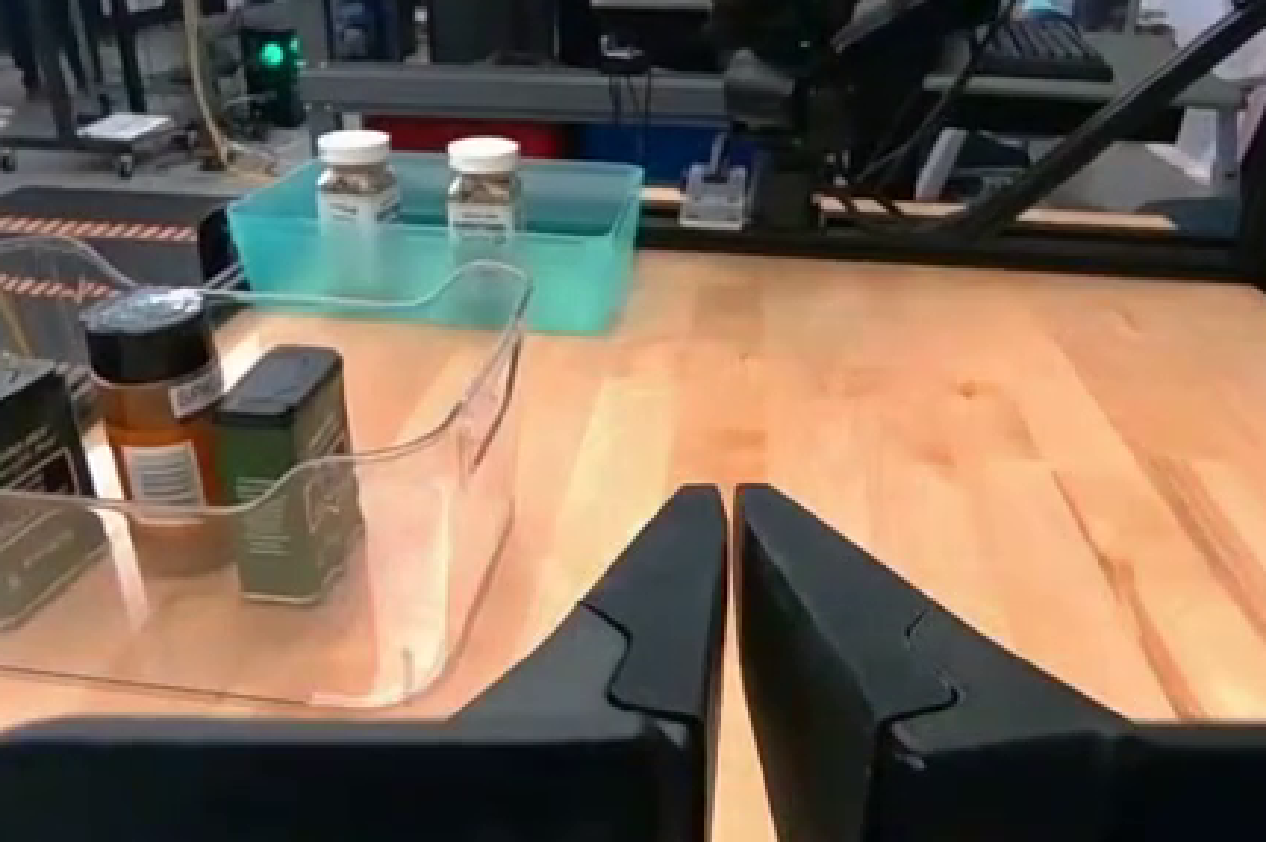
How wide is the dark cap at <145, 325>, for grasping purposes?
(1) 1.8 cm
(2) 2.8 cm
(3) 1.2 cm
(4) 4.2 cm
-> 4
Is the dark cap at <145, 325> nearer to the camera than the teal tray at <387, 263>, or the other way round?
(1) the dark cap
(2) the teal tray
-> 1
